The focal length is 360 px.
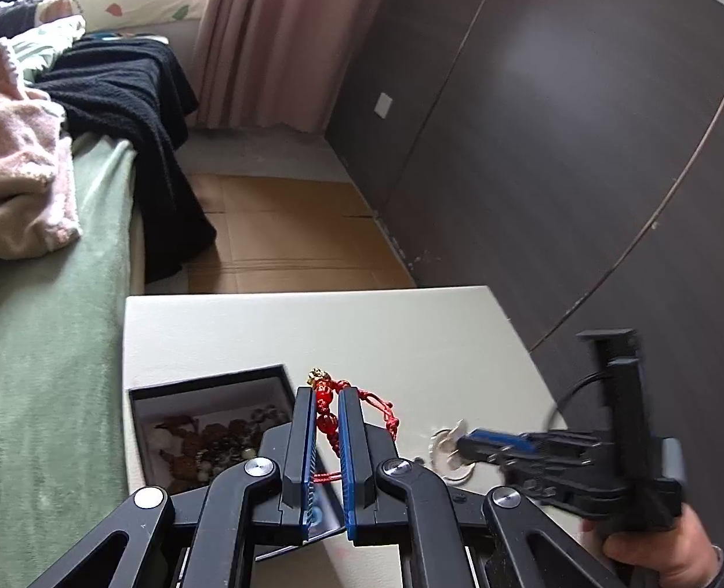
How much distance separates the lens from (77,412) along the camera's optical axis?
0.618 feet

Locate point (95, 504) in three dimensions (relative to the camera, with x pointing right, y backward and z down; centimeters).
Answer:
(-17.3, -15.5, 14.0)

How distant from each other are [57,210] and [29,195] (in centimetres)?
3.9

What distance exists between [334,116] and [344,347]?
1.528 meters

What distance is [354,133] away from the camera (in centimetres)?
142.1

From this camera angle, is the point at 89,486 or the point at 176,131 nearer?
the point at 89,486

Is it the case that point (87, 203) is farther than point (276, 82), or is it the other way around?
point (276, 82)

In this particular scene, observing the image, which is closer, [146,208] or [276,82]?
[146,208]

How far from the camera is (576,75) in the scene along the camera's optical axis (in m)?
0.579

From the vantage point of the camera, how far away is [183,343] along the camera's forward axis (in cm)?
26.2

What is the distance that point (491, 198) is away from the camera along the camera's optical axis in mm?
854

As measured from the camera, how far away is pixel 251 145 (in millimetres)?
1388

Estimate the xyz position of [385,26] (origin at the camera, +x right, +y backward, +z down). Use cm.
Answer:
(12.7, -113.8, -107.0)

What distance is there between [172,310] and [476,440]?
0.270 metres

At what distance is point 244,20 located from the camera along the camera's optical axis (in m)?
1.017

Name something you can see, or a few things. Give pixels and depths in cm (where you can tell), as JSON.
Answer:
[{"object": "green-covered bed", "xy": [3, 366]}, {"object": "red bead bracelet", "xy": [325, 421]}, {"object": "black open box", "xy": [206, 384], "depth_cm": 19.7}]

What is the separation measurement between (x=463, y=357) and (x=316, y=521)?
0.797 ft

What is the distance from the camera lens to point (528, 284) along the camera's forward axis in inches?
30.41
